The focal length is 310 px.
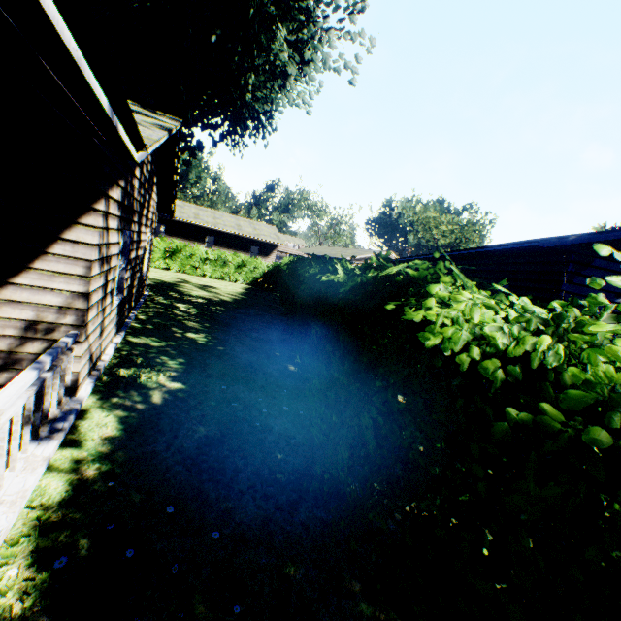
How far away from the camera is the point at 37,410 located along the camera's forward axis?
3.44 metres

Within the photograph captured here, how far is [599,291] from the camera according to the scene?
756 centimetres

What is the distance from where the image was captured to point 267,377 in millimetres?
7391

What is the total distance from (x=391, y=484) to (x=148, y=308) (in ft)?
36.8

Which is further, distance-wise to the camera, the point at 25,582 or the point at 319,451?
the point at 319,451

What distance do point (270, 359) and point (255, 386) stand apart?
79.4 inches

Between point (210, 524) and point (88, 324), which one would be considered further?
point (88, 324)

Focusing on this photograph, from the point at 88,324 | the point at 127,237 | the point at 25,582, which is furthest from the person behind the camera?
the point at 127,237

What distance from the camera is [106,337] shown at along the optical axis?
6109 millimetres

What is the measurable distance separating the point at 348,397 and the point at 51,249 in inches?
169

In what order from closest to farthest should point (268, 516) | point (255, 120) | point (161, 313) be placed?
point (268, 516), point (161, 313), point (255, 120)

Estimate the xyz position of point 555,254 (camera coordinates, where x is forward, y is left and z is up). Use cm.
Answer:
(804, -634, 144)

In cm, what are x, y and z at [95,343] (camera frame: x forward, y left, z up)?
(525, 364, -55)

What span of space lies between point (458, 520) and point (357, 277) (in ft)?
9.80

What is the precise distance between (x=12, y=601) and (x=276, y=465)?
2.67 meters

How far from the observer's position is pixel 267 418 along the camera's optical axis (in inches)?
218

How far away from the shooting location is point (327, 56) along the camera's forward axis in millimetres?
15773

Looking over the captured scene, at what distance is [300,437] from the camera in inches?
205

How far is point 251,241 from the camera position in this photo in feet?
117

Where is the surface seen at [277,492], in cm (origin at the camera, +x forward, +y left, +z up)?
(386, 40, -226)

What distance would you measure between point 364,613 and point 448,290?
114 inches

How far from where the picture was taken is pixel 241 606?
8.30 ft
